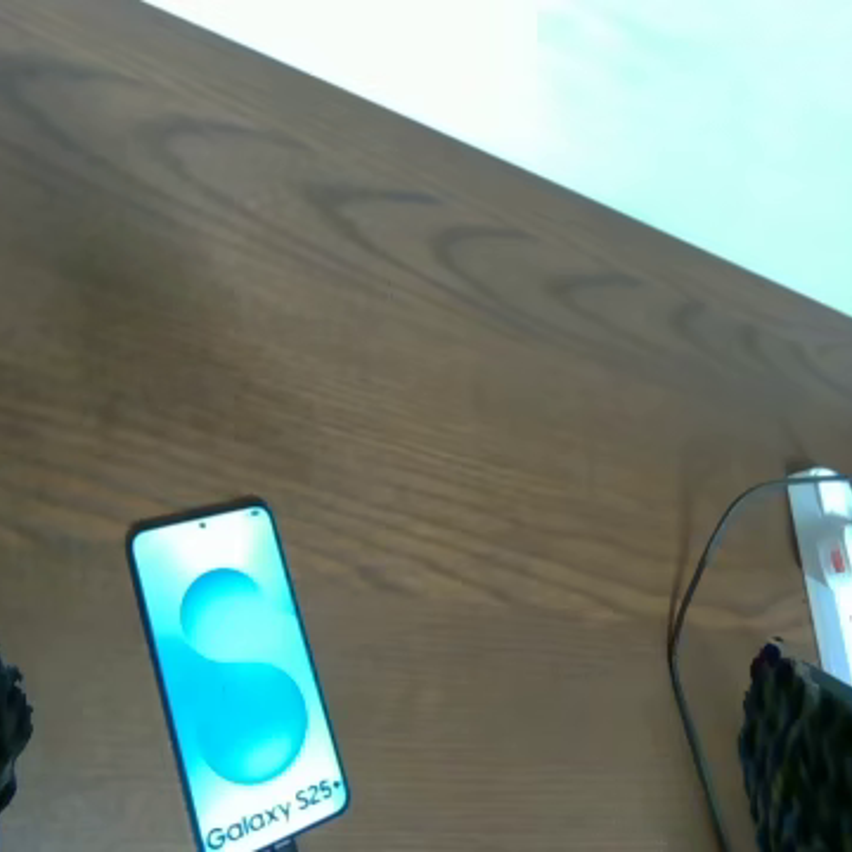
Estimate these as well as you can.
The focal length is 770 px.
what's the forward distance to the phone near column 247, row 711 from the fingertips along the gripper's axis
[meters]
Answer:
0.198
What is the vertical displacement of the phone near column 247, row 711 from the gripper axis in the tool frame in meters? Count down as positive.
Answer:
0.210
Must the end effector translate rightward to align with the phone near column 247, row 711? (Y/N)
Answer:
N
